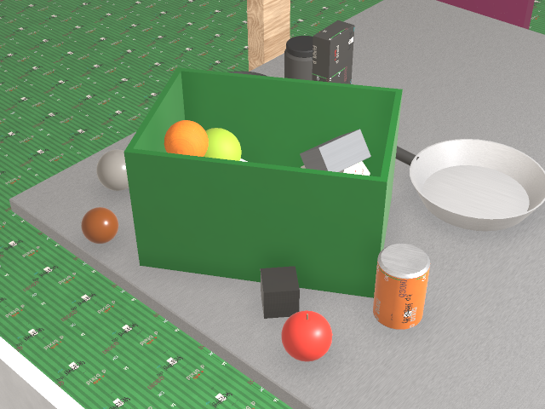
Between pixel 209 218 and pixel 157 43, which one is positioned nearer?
pixel 209 218

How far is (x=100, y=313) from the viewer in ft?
7.53

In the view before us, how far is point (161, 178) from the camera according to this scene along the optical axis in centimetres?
120.2

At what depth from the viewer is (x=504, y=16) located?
2.74m

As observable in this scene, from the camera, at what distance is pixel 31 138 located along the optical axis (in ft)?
9.89

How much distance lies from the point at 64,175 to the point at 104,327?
0.83 metres

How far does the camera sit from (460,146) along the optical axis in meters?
1.53

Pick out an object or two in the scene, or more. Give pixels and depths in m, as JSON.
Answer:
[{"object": "ball", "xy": [100, 225], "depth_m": 1.325}, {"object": "cube", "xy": [279, 291], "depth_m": 1.194}]

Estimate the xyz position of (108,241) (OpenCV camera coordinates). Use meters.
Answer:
(-0.270, 0.061, 1.354)

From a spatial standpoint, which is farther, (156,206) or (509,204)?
(509,204)

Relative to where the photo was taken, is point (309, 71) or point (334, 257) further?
point (309, 71)

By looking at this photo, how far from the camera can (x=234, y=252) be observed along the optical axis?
4.136 feet

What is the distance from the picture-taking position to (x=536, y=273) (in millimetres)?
1299

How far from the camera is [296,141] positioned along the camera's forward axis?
141.6 cm

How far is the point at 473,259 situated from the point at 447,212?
0.09m

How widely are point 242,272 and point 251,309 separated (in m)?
0.07

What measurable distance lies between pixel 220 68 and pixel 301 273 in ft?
7.51

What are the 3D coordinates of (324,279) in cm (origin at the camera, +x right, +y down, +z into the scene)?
(8.0, 11.5, 125.6)
